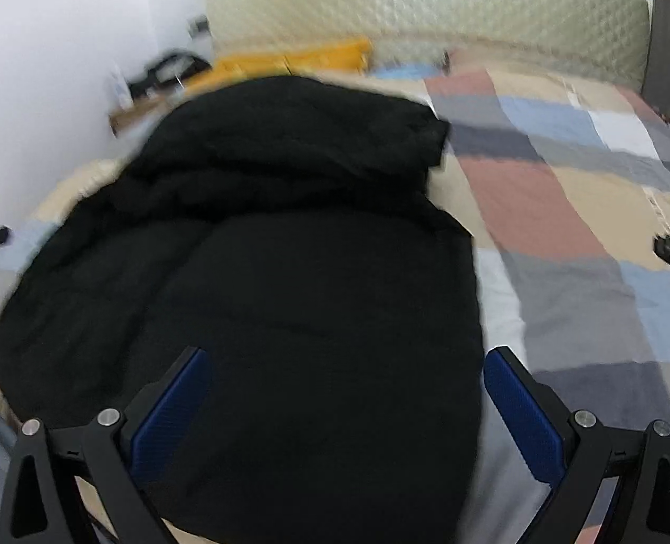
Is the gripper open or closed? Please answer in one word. Open
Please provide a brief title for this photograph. Dark Fabric Item on a Bed
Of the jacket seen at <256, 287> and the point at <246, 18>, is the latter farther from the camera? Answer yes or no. Yes
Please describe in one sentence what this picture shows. A black fabric item lies spread out on a bed with a multicoloured patchwork-patterned cover and a quilted headboard, while two gripper fingers with blue pads are visible in the foreground.
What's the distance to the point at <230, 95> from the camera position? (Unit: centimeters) 34.6
